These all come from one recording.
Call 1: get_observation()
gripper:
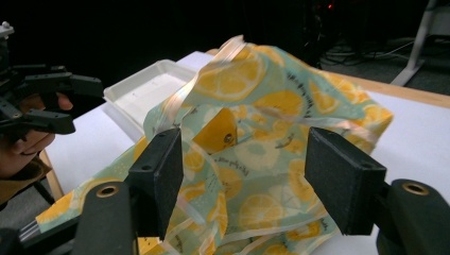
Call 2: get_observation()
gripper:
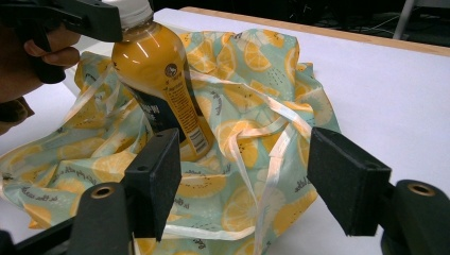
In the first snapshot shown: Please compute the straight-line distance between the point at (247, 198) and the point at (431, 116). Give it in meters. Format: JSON {"estimate_m": 0.330}
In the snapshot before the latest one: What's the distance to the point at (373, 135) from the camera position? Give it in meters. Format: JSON {"estimate_m": 0.195}
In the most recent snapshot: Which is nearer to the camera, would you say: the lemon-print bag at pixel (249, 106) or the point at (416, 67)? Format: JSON {"estimate": "lemon-print bag at pixel (249, 106)"}
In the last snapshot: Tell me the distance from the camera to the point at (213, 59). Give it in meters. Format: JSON {"estimate_m": 0.245}
